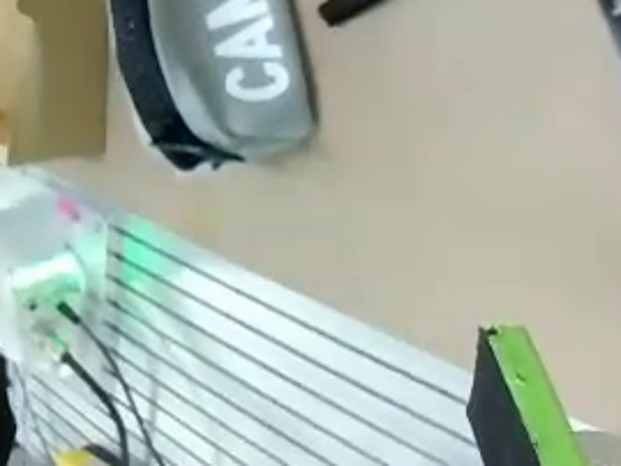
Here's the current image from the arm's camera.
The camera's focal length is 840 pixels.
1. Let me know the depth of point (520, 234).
41.4 cm
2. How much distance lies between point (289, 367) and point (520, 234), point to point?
36.0 cm
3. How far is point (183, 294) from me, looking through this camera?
81.1 cm
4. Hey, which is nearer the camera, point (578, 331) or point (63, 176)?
point (578, 331)
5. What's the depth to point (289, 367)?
73.2 cm
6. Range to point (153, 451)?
90.3 cm
